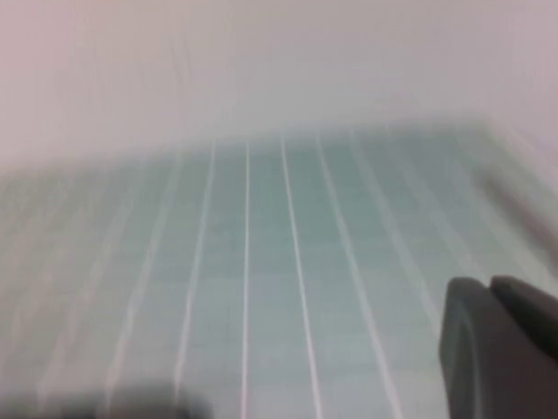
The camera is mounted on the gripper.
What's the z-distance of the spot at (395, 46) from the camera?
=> 69.9 cm or so.
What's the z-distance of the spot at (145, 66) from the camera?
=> 69.5 cm or so.
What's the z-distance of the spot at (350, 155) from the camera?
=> 73.0 cm or so.
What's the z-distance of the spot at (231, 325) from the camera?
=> 43.8 cm or so.
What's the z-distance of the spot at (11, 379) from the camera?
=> 40.4 cm or so.
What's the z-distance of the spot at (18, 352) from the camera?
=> 43.1 cm or so.
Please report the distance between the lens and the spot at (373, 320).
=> Estimated at 42.9 cm.
